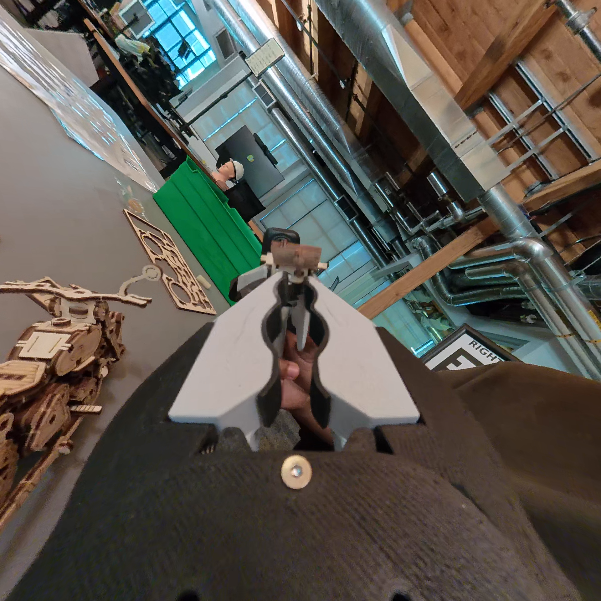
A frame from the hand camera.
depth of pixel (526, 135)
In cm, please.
247.0 centimeters

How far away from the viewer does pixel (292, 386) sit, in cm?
27.8 centimeters

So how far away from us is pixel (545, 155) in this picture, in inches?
96.1 inches

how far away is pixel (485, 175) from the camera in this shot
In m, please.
2.237 meters

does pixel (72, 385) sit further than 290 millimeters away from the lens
nope

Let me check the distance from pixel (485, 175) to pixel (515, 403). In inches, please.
107.3 inches

